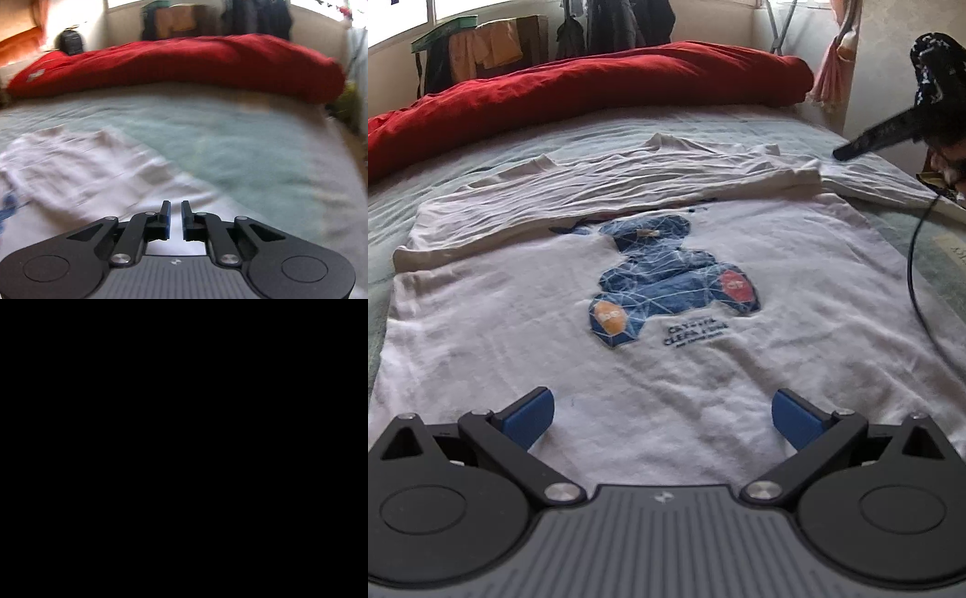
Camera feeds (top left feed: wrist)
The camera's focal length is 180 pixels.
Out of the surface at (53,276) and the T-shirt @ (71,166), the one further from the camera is the T-shirt @ (71,166).
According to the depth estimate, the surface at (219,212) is 20.2 cm from the camera.
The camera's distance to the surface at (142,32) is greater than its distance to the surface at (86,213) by 134.4 cm.
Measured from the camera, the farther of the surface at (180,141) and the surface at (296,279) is the surface at (180,141).
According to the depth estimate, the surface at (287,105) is 41.2 cm from the camera.
